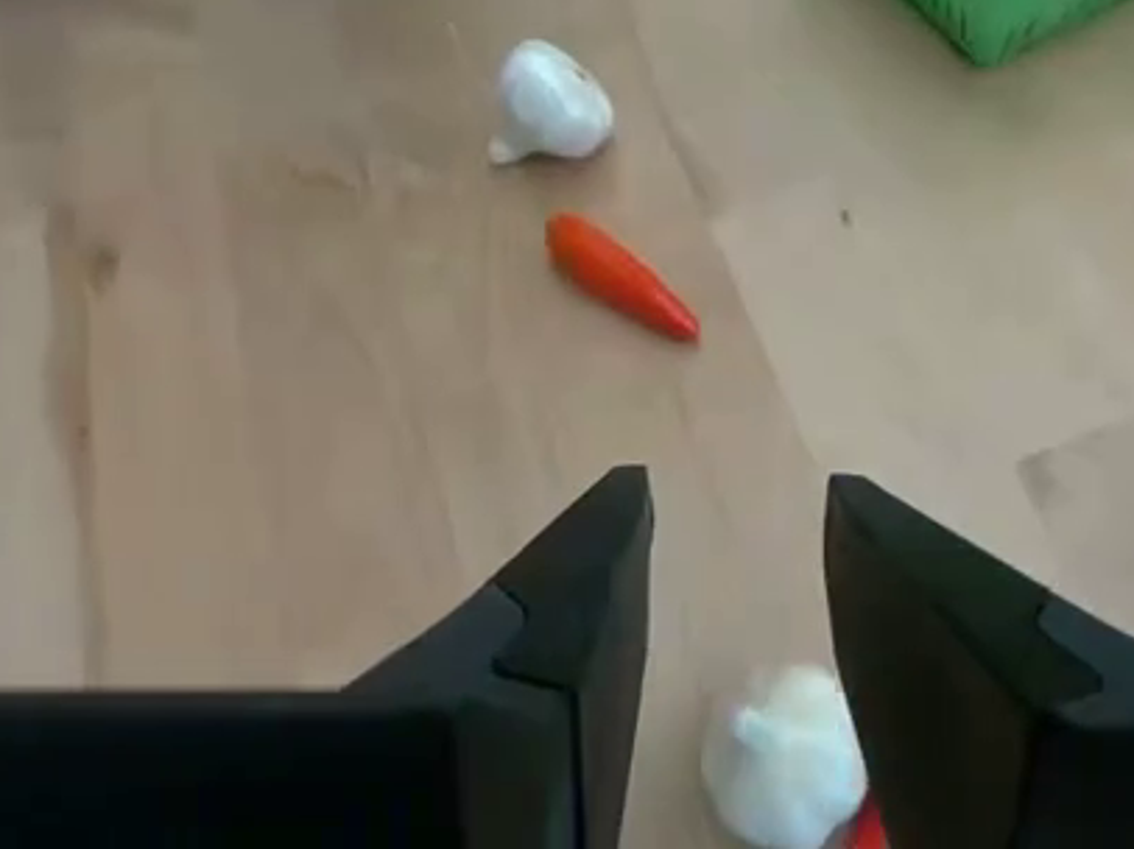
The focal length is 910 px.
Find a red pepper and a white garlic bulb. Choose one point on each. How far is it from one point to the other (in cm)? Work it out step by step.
Red pepper: at (621, 277), depth ≈ 25.1 cm
White garlic bulb: at (551, 101), depth ≈ 26.0 cm
Gap across the image ≈ 5.5 cm
Depth gap = 26.0 - 25.1 = 0.9 cm
Straight-line distance = √(gap across the image² + depth gap²) = √(5.5² + 0.9²) = 5.6 cm
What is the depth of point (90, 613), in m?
0.235
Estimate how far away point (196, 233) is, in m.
0.284
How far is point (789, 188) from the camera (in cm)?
27.0
